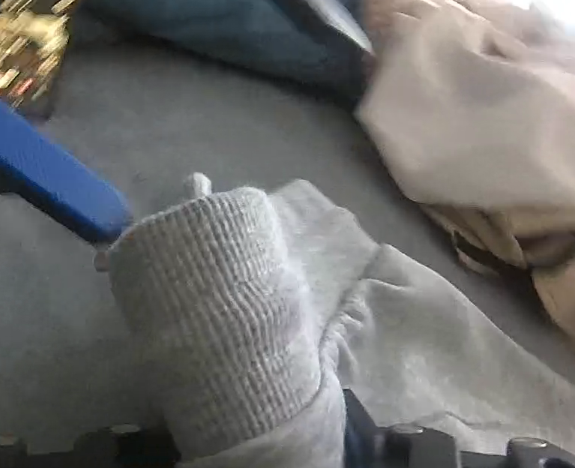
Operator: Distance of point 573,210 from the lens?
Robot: About 37 cm.
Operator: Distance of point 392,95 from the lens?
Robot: About 44 cm.
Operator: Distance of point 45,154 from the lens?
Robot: About 14 cm.
